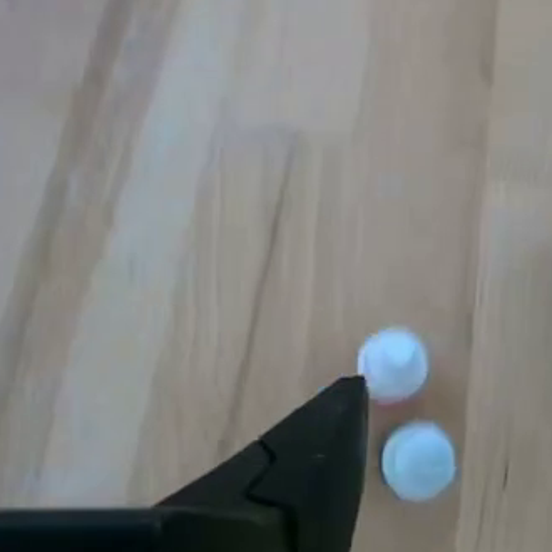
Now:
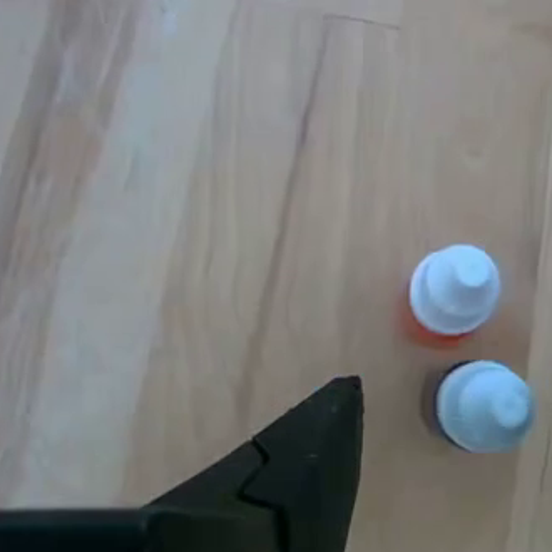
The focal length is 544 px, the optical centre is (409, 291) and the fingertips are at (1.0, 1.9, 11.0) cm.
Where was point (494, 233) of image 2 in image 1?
[432, 312]
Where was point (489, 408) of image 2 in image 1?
[417, 464]
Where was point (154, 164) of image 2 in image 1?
[147, 264]
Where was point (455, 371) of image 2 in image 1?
[395, 433]
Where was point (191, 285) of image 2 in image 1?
[179, 366]
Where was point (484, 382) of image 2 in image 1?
[414, 443]
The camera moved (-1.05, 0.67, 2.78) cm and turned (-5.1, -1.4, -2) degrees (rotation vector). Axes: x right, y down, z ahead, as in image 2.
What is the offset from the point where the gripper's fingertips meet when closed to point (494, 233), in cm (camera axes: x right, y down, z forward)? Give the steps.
Match in image 1: (432, 312)
Lens distortion: small
Corrected for the turn = (432, 312) rotated by (5.1, 1.4, 2) degrees = (445, 265)
Shift in x = 445 - 494 = -49 px
Pixels from centre = 445 - 409 = 36 px
Depth = (focal length * move right - pixels from centre * move ahead) / shift = (544 * (-1.05) - 36 * 2.78) / (-49) = (-571.2 - 100.08) / (-49) = -671.28 / (-49) = 13.7 cm
Right of the camera = (x - centre x) * depth / focal length = (494 - 409) * 13.7 / 544 = 2.1 cm
Down from the camera = (y - centre y) * depth / focal length = (233 - 291) * 13.7 / 544 = -1.5 cm
Offset = (right, down, depth) - fingertips = (2.1, -1.5, 13.7) - (1.0, 1.9, 11.0) = (1.1, -3.4, 2.7) cm
If I closed now, would that point be between the fingertips? no
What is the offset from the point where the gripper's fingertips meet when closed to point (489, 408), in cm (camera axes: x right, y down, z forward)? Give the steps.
Match in image 1: (417, 464)
Lens distortion: small
Corrected for the turn = (417, 464) rotated by (5.1, 1.4, 2) degrees = (425, 412)
Shift in x = 425 - 489 = -64 px
Pixels from centre = 425 - 409 = 16 px
Depth = (focal length * move right - pixels from centre * move ahead) / shift = (544 * (-1.05) - 16 * 2.78) / (-64) = (-571.2 - 44.48) / (-64) = -615.68 / (-64) = 9.6 cm
Right of the camera = (x - centre x) * depth / focal length = (489 - 409) * 9.6 / 544 = 1.4 cm
Down from the camera = (y - centre y) * depth / focal length = (408 - 291) * 9.6 / 544 = 2.1 cm
Offset = (right, down, depth) - fingertips = (1.4, 2.1, 9.6) - (1.0, 1.9, 11.0) = (0.4, 0.2, -1.4) cm
If I closed now, would that point be between the fingertips? yes
